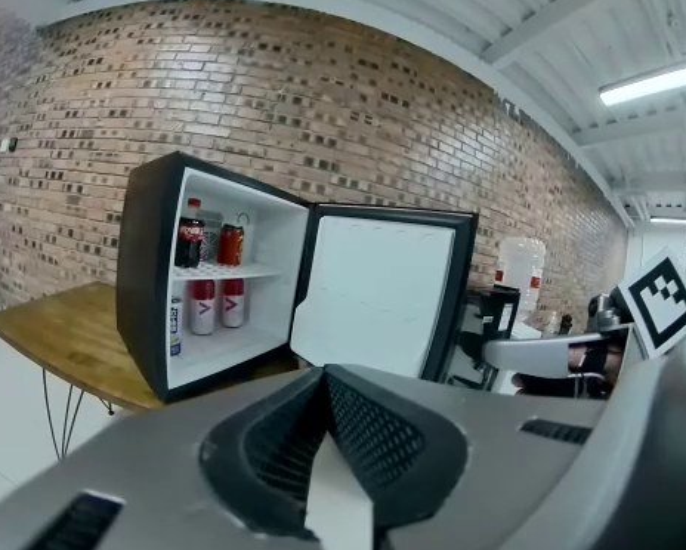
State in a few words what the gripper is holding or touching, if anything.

Nothing that can be seen

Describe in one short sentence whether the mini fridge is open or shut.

The mini fridge is wide open.

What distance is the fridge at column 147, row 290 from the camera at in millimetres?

The fridge at column 147, row 290 sits about 317 mm away.

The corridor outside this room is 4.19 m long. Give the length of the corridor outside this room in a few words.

4.19 m

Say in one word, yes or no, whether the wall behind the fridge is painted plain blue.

No

